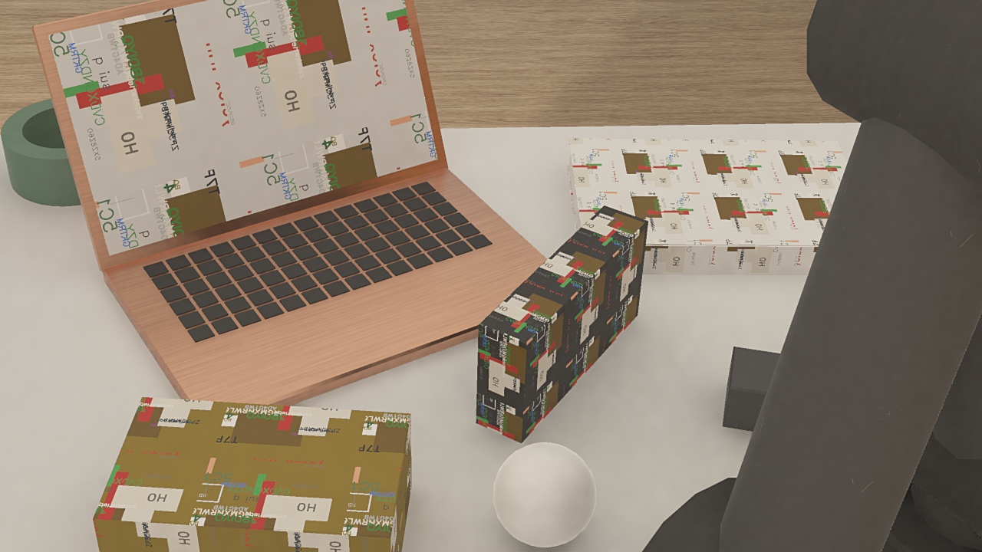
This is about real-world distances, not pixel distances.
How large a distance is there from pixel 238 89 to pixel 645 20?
2.40 meters

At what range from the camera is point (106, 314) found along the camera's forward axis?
1078 millimetres

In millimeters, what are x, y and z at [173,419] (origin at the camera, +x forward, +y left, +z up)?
(884, 204, -92)

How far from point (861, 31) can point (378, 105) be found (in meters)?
0.65

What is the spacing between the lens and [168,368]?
3.315 ft

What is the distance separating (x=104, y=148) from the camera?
3.588ft

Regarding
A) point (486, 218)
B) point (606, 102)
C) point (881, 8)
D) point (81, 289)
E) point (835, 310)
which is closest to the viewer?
point (881, 8)

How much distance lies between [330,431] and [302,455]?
27 millimetres

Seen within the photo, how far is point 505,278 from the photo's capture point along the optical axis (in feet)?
3.65

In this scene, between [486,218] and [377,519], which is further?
[486,218]

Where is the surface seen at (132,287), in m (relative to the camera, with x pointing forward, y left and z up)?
(1.088, 0.284, -0.009)

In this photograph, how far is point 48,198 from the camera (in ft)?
3.92

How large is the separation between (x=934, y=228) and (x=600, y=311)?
41.8 cm

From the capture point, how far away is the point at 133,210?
3.647 ft

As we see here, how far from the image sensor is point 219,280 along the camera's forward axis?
3.597 feet

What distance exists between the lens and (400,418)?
2.921ft
